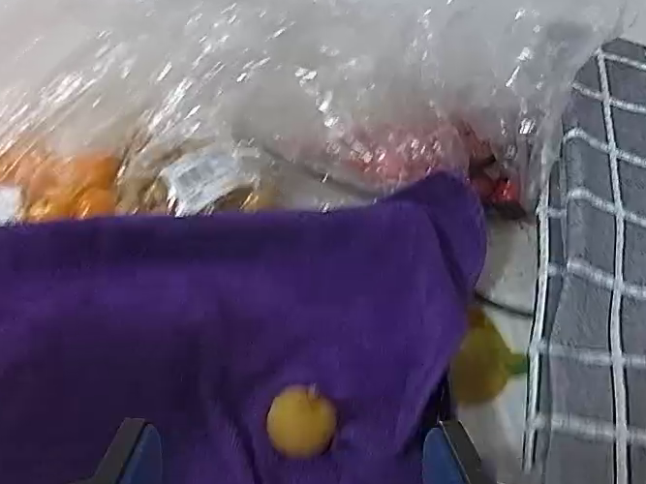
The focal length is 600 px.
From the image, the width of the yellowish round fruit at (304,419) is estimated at 0.028 m.
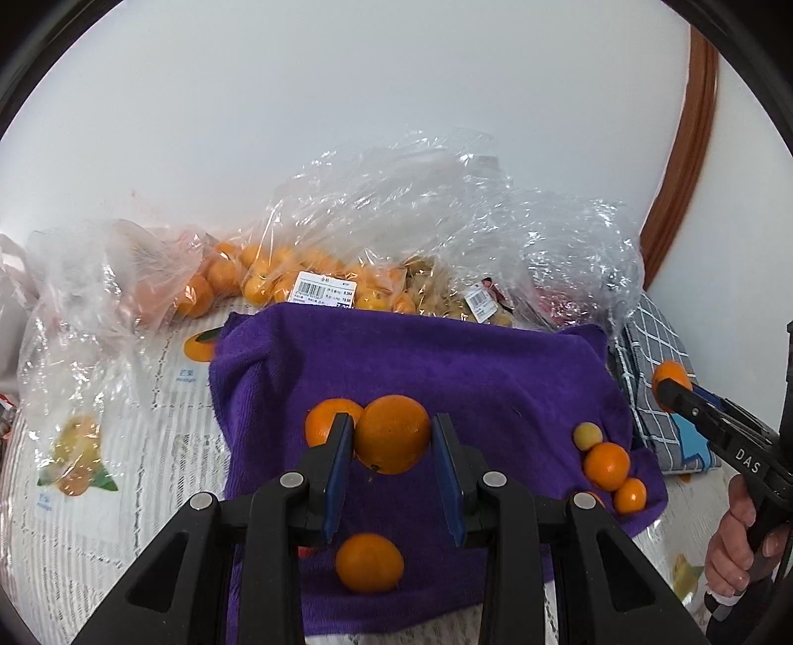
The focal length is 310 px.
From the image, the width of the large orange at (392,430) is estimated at 0.028 m.
